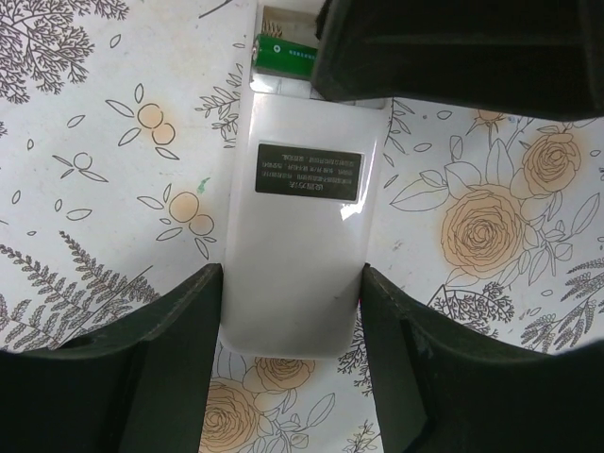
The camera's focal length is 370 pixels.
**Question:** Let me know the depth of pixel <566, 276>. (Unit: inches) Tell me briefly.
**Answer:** Estimated at 6.7 in.

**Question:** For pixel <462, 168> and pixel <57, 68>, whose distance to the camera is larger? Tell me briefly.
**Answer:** The more distant is pixel <462, 168>.

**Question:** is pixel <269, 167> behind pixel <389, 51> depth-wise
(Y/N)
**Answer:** Y.

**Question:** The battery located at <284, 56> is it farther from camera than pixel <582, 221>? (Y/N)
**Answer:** N.

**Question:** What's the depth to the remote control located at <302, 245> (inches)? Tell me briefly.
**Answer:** Somewhere near 5.3 in.

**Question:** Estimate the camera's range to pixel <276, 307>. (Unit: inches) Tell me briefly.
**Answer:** It's roughly 5.5 in from the lens.

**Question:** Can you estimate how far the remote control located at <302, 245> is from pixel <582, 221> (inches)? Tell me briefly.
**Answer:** They're about 5.2 in apart.

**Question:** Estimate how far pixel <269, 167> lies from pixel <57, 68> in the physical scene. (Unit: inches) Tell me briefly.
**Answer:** Around 3.4 in.

